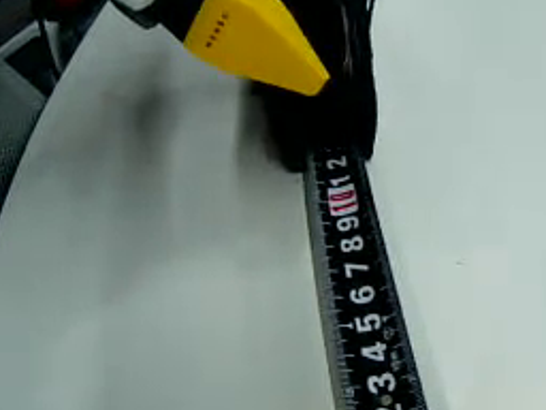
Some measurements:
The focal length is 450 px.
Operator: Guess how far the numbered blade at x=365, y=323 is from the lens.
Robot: That's 129 mm.
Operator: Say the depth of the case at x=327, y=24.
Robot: Close to 151 mm.
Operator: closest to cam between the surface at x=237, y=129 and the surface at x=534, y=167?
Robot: The surface at x=534, y=167 is closer.
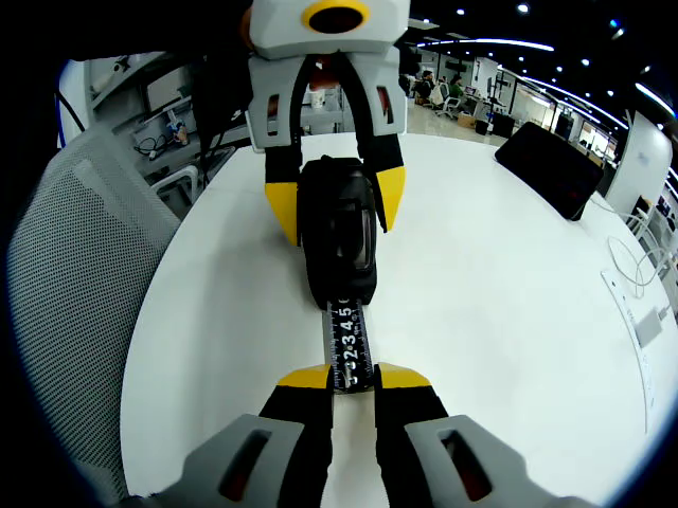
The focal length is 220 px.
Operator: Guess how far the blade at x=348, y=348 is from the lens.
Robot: That's 127 mm.
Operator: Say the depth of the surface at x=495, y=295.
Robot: Close to 159 mm.
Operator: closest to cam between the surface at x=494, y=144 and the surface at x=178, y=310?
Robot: The surface at x=178, y=310 is closer.
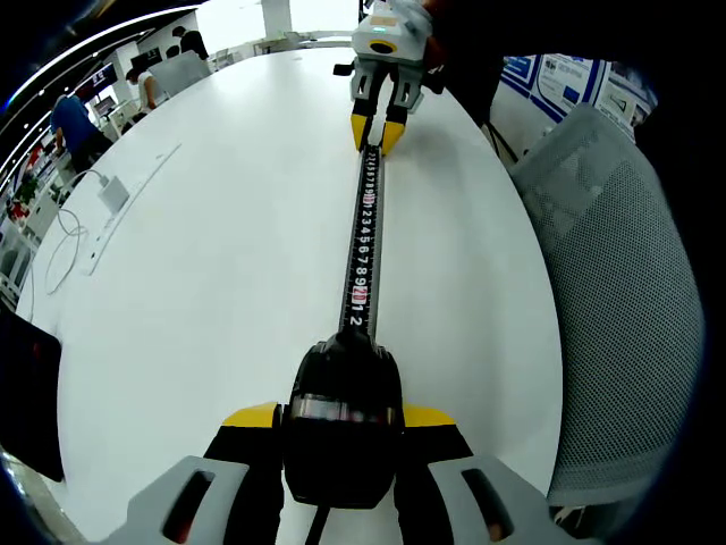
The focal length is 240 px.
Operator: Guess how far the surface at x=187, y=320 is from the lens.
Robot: That's 172 mm.
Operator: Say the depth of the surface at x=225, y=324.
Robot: Close to 172 mm.
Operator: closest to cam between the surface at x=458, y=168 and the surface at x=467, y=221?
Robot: The surface at x=467, y=221 is closer.
